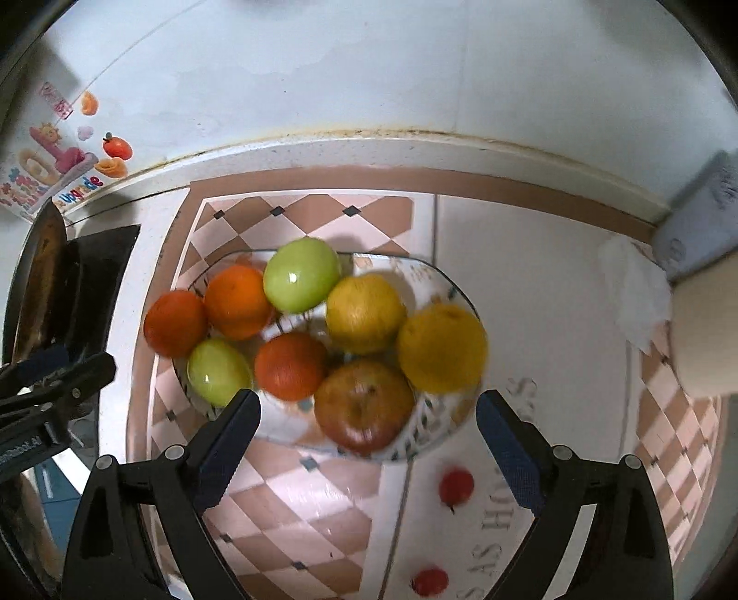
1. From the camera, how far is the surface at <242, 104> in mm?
208 mm.
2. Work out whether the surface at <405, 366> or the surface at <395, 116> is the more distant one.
The surface at <395, 116>.
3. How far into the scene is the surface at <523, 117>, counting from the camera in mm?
186 mm.
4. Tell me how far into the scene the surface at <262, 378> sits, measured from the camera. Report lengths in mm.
183 mm.
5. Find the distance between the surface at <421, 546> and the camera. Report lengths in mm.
184 mm.
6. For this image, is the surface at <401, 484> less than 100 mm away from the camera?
No.
